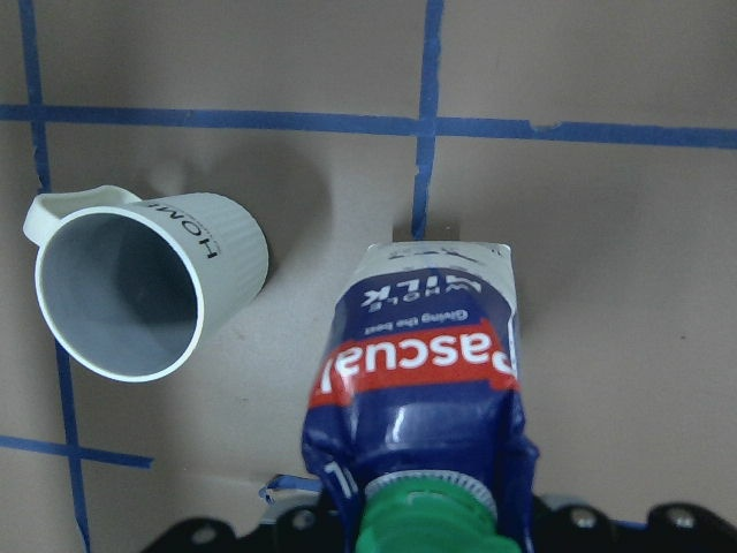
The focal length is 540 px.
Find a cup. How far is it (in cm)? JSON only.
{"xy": [142, 277], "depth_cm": 31.4}
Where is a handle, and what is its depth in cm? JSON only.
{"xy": [50, 207], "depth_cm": 25.6}
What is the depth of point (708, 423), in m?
0.313
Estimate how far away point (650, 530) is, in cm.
10.3
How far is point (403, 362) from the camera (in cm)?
13.7
